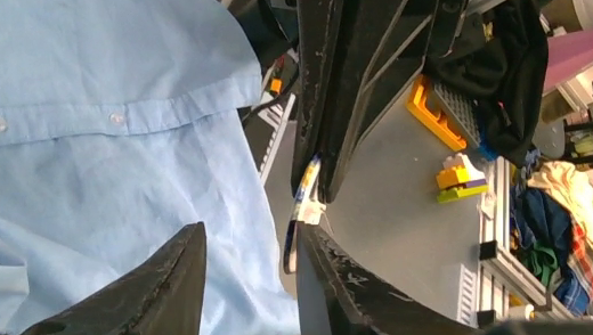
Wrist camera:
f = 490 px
Is the point at [151, 133] farther from the camera than the point at [1, 147]? (yes/no)
Answer: Yes
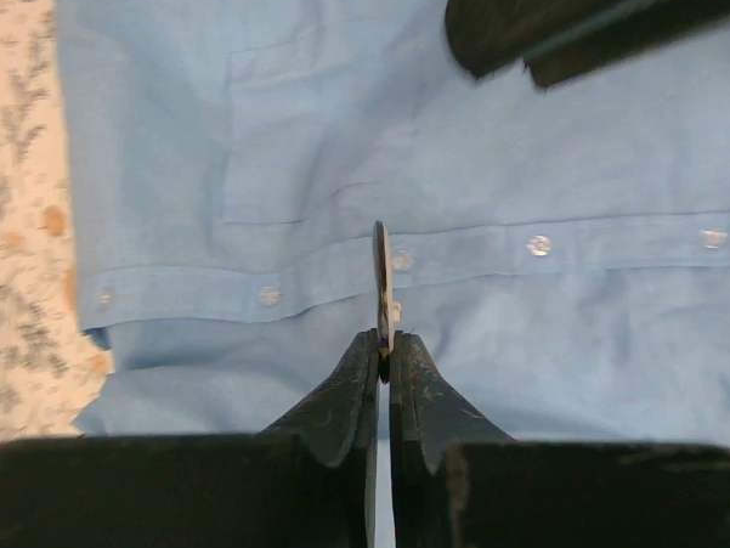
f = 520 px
Is the point at [533, 276] farther from the camera than the point at [355, 442]? (yes/no)
Answer: Yes
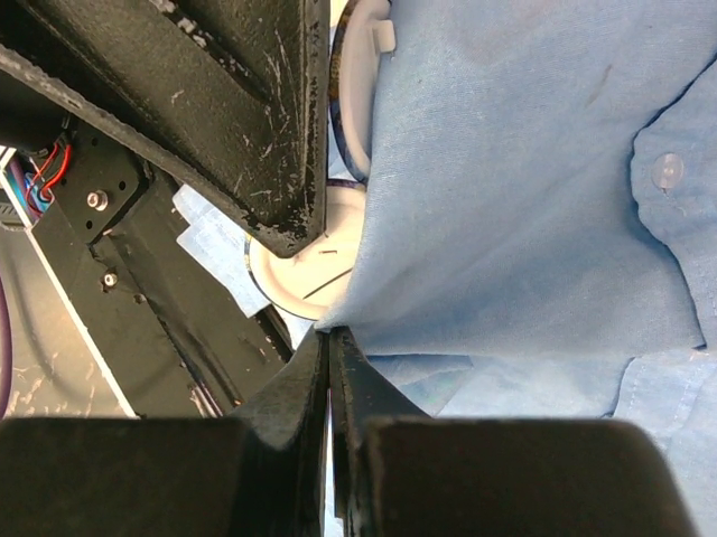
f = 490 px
Is the point at [644, 131] farther from the camera than the point at [417, 45]? (yes/no)
Answer: Yes
